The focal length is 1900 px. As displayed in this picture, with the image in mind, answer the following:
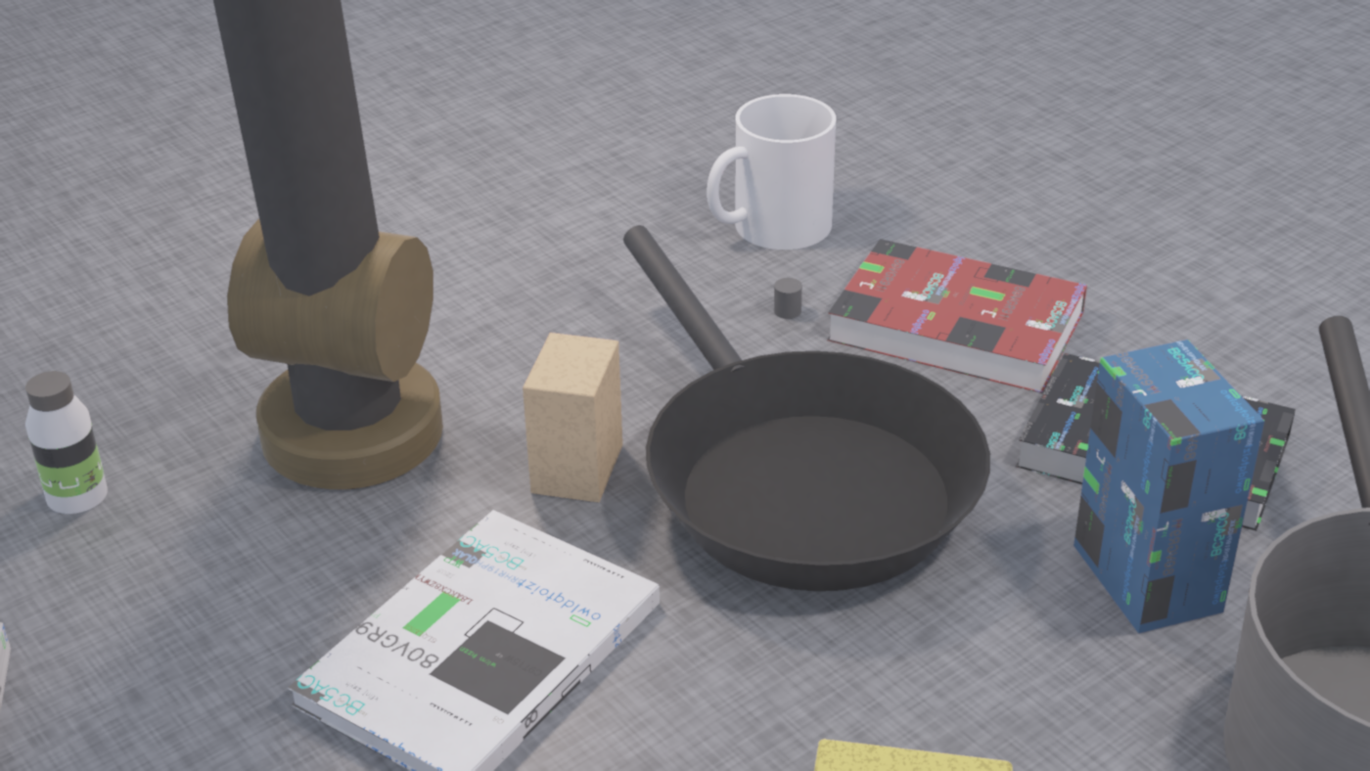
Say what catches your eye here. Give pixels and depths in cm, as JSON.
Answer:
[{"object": "box", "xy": [573, 417], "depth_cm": 130.8}, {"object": "book", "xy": [958, 314], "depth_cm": 148.7}]

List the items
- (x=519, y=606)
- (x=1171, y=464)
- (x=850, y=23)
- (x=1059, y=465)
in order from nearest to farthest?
(x=1171, y=464)
(x=519, y=606)
(x=1059, y=465)
(x=850, y=23)

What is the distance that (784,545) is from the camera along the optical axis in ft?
4.277

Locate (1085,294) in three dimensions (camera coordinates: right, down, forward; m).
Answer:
(0.322, -0.073, 1.522)

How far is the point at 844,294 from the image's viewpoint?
1.512 m

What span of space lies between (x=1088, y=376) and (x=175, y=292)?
0.745 m

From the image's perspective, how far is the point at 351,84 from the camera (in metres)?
1.228

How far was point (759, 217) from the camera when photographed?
160.6 centimetres

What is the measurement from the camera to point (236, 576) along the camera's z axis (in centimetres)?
129.1

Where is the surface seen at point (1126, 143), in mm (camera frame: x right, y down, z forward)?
(409, -224, 1758)

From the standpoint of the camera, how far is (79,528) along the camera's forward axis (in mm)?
1333

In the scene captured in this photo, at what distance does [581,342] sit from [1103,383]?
36.6cm

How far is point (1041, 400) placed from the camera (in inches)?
55.04

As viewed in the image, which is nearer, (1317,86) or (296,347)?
(296,347)

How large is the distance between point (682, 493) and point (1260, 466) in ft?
1.335

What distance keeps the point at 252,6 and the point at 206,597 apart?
0.397 meters

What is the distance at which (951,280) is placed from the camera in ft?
5.008

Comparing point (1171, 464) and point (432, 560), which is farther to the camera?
point (432, 560)
